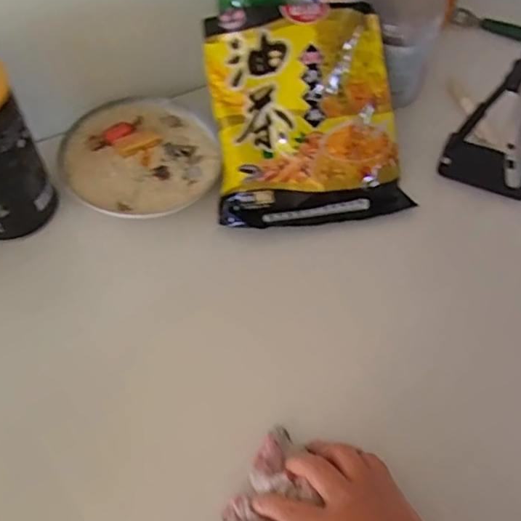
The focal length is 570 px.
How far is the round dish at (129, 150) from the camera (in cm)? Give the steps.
Edges: (57, 159), (221, 159)
True size ≈ 18.2 cm
Apparent size = 221 - 57 = 164 px
Distance = focal length · true size / apparent size = 570 · 18.2 / 164 = 63.3 cm
